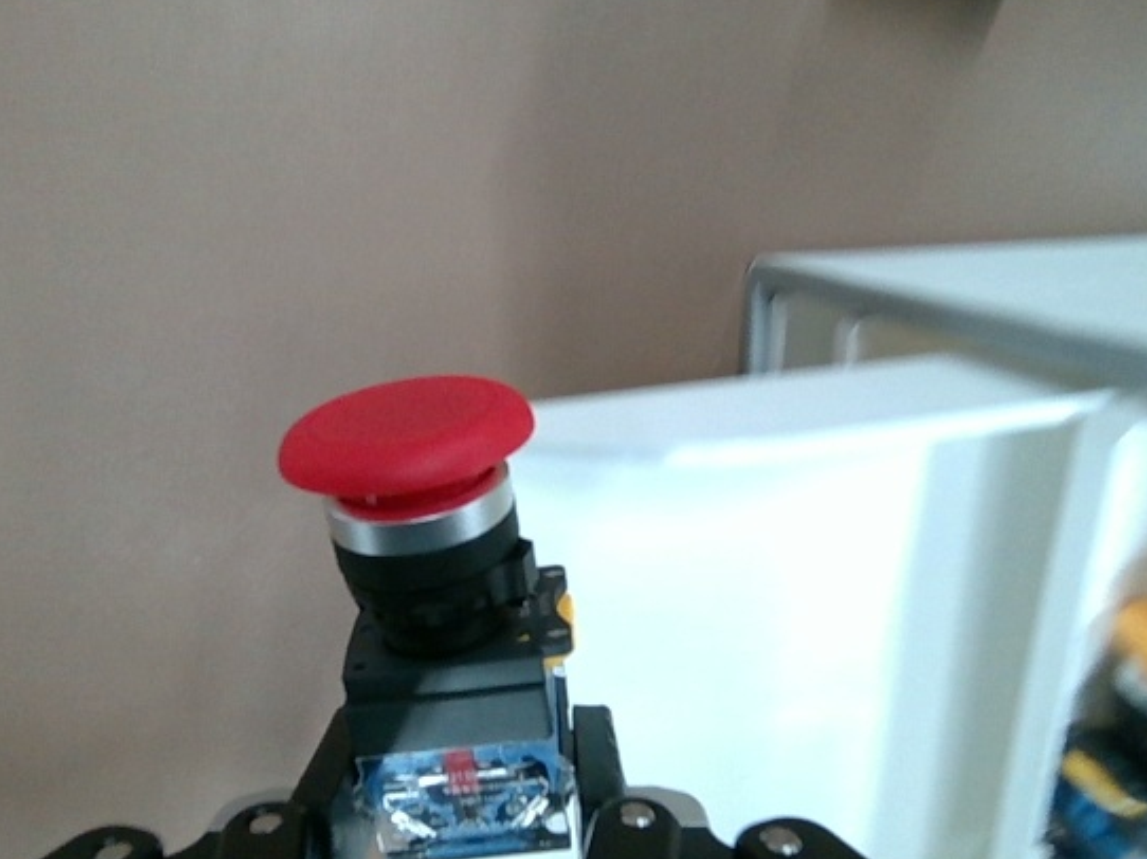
Find the true width of the red cap. (Unit: inches) -> 1.5 inches.
Quick one: depth of the red cap, in inches? -> 4.7 inches.
